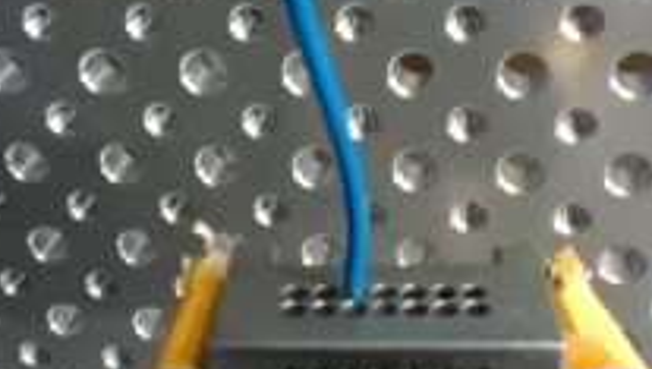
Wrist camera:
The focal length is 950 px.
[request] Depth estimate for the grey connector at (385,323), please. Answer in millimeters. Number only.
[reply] 114
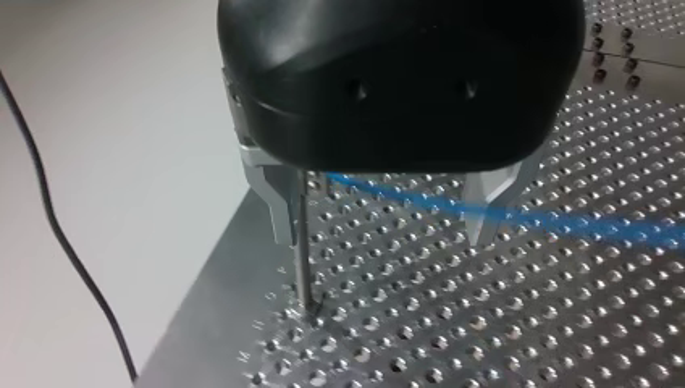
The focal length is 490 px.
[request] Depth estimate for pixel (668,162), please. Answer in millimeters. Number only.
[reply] 389
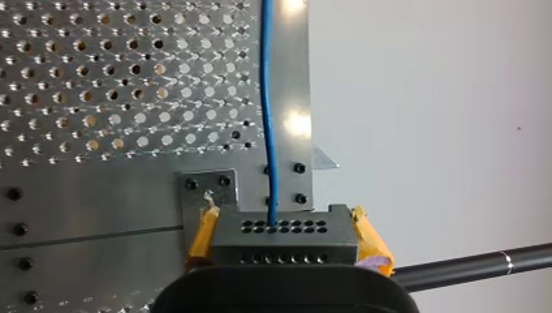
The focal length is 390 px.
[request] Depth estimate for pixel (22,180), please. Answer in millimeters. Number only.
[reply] 320
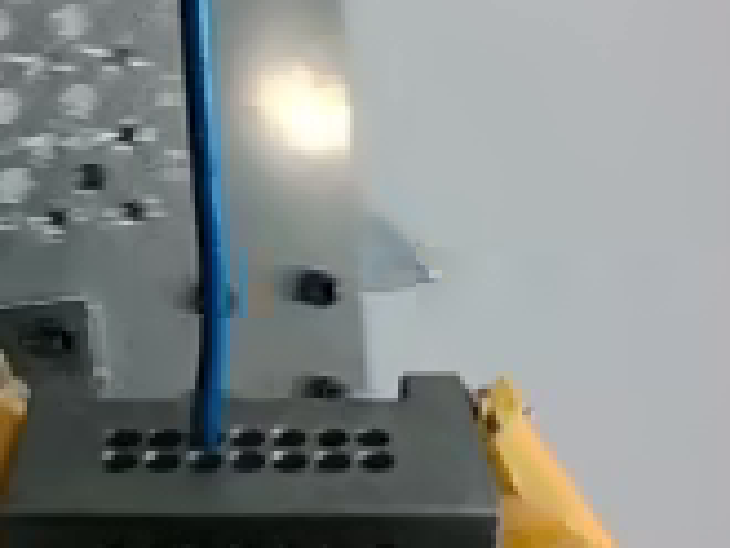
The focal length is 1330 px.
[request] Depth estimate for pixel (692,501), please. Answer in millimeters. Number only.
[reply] 455
